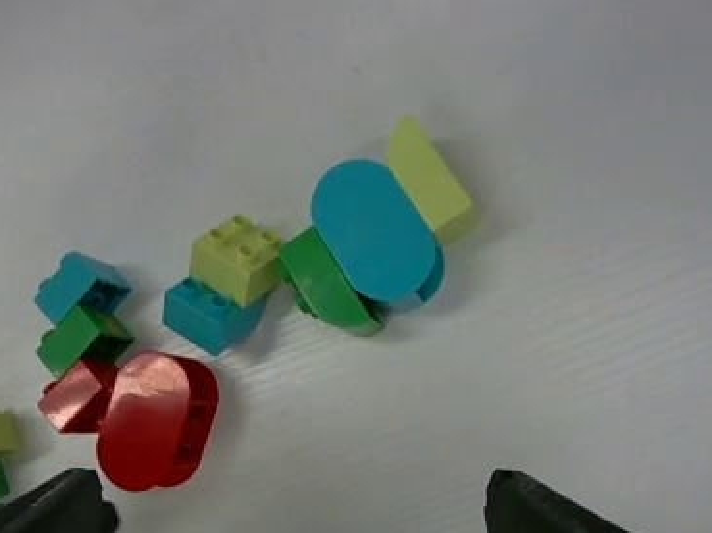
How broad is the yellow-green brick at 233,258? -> 3.9 centimetres
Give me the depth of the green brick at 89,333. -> 34.4 centimetres
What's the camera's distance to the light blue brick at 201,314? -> 32.5 centimetres
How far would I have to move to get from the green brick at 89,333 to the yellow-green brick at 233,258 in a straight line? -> 7.7 centimetres
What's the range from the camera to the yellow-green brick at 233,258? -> 32.2 centimetres
